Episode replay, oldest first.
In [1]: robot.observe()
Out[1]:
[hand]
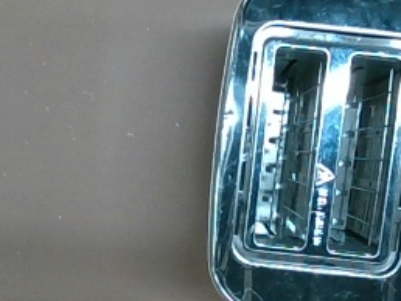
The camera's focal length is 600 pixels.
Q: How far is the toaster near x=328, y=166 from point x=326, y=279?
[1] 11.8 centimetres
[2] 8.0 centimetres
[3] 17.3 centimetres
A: [2]
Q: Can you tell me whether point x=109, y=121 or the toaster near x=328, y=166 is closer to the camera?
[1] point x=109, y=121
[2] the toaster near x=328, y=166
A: [2]
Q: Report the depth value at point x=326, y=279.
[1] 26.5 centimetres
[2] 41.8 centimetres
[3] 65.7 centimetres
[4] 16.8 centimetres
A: [2]
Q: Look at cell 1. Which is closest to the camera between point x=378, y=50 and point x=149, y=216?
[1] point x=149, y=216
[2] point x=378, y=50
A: [2]
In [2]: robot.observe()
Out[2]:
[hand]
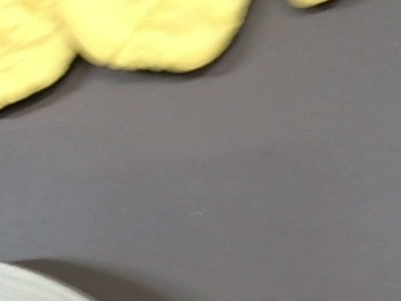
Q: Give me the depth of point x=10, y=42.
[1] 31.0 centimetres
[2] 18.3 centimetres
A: [1]
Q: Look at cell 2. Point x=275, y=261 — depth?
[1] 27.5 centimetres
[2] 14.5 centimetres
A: [1]
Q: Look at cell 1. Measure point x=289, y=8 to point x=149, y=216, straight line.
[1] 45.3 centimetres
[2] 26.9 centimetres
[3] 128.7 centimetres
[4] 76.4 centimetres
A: [2]
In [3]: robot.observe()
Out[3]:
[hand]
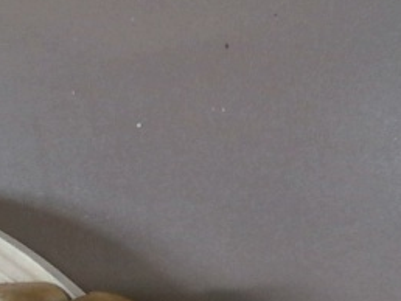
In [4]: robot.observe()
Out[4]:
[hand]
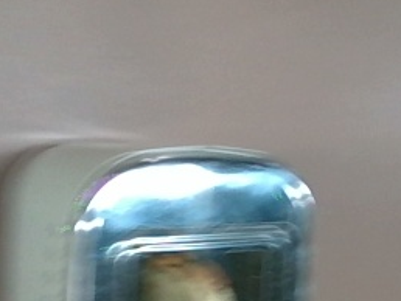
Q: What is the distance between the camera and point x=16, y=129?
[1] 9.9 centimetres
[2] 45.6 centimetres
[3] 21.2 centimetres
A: [2]
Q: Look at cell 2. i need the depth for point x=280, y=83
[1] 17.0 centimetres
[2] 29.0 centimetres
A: [2]
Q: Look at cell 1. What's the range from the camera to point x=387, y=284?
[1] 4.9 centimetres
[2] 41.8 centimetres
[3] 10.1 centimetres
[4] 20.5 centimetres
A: [2]
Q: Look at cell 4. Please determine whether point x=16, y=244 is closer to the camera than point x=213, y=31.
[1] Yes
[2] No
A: [1]
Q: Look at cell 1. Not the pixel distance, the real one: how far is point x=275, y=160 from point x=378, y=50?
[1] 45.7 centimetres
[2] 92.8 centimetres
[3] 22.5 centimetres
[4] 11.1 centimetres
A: [4]
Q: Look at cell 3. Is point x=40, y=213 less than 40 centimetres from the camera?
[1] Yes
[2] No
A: [1]
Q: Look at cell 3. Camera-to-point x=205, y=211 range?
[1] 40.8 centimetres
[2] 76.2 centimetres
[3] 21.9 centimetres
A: [3]
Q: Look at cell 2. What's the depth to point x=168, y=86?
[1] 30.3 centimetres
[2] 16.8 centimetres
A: [1]
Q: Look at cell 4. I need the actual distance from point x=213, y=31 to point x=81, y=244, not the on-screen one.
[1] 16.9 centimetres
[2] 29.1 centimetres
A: [2]
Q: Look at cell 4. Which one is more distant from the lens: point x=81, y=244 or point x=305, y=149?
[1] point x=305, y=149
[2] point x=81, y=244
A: [1]
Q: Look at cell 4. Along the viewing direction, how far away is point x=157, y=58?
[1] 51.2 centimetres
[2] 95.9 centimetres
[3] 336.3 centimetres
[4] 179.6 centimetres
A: [1]
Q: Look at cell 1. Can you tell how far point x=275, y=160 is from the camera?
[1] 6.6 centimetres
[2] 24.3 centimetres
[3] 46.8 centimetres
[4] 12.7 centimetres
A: [3]
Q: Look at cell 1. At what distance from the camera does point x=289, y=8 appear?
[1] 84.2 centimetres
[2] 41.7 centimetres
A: [2]
